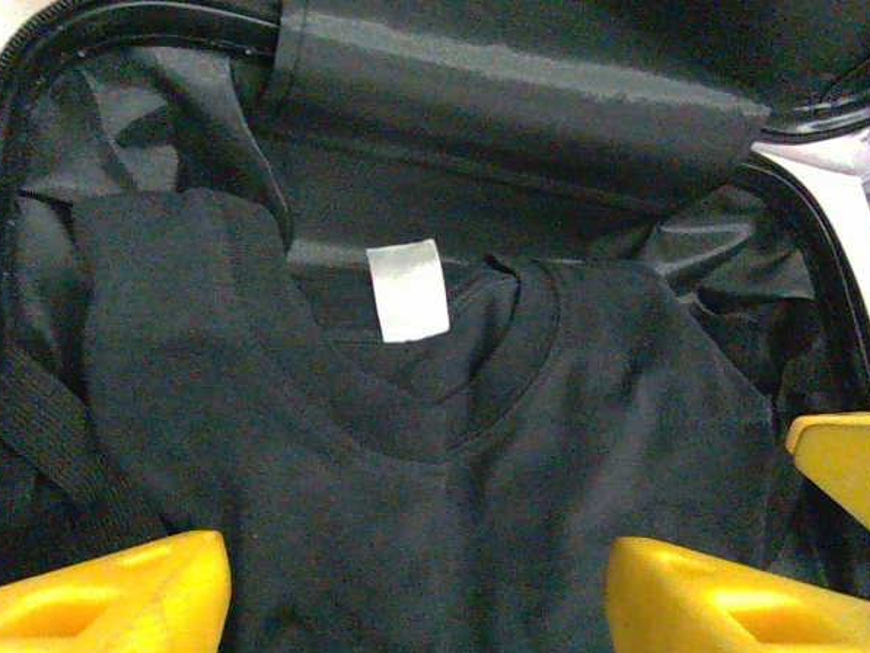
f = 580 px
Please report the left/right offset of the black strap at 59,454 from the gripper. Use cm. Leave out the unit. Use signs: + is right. -9.0
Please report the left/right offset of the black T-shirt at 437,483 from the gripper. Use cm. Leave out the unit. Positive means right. 0.7
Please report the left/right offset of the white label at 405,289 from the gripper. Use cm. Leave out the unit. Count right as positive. -0.5
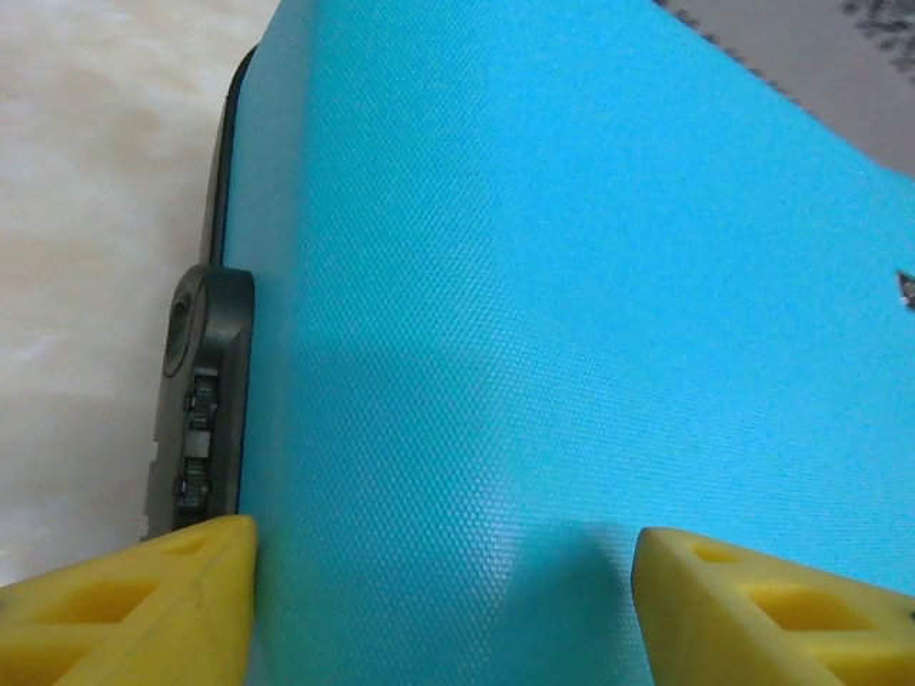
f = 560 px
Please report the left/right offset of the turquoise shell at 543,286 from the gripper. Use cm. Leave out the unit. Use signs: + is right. 1.8
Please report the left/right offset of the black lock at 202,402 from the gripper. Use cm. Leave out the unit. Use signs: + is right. -4.8
